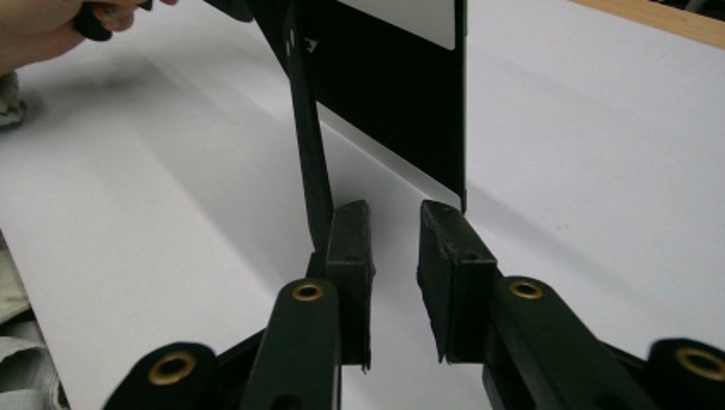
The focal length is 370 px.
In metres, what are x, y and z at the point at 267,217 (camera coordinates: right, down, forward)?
(-0.060, 0.008, 0.236)

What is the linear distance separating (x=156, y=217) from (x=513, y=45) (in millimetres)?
327

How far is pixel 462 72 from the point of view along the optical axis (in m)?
0.126

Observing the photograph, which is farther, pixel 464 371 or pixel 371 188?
pixel 371 188

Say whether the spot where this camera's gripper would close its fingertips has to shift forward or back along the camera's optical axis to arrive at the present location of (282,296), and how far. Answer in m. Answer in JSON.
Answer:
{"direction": "back", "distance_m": 0.043}

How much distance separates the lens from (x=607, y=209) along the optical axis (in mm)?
230

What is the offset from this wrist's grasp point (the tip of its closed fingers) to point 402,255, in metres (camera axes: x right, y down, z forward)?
(0.015, 0.023, 0.104)

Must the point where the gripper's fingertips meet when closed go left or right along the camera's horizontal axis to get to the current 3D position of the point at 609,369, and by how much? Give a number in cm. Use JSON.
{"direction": "right", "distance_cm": 2.6}

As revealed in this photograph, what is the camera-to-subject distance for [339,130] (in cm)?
27.9

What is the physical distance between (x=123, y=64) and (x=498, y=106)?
13.37 inches

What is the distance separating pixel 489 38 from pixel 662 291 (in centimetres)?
25.2

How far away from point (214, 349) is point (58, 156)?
209 mm

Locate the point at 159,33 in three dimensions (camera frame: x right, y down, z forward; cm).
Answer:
(-20.5, -17.4, 37.4)

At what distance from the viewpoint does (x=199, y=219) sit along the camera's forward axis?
0.238m

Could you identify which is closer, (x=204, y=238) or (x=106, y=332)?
(x=106, y=332)

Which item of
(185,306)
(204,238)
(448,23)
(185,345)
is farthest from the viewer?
(204,238)

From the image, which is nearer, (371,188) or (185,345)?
(185,345)

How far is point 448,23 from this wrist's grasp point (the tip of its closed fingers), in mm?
65

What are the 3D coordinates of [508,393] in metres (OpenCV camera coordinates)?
(0.027, 0.034, 0.067)

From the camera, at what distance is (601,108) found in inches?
11.15

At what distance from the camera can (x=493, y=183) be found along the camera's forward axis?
245 mm

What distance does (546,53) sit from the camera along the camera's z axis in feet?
1.072

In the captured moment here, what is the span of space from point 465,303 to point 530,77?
0.953ft

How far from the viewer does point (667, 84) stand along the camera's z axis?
0.977ft

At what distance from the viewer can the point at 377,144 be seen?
0.882ft

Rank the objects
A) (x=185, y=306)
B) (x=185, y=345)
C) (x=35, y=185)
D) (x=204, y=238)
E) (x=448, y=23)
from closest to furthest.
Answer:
(x=185, y=345) → (x=448, y=23) → (x=185, y=306) → (x=204, y=238) → (x=35, y=185)

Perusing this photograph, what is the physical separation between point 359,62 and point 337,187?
9.5 centimetres
